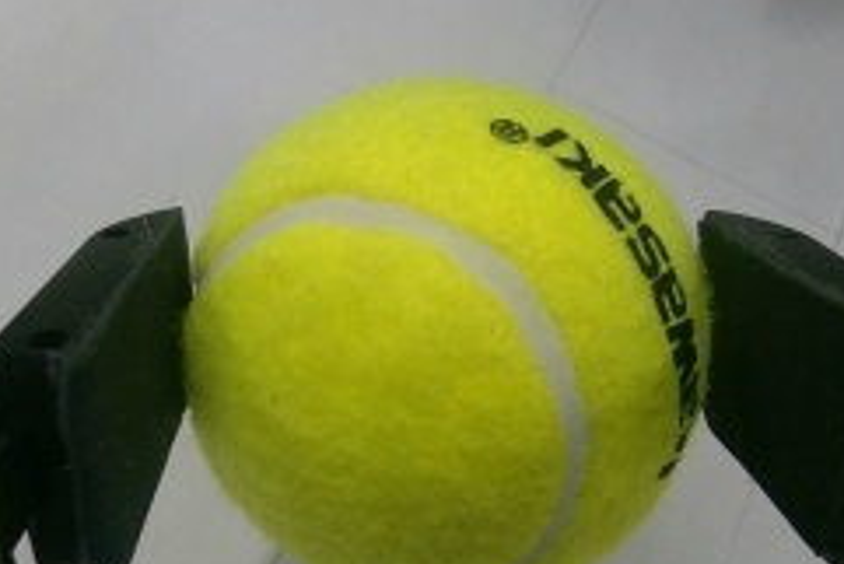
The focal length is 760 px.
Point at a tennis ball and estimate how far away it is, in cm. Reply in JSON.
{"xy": [446, 320], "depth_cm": 8.3}
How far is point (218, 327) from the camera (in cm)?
9.5
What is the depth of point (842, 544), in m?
0.082
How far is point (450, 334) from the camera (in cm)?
8.3
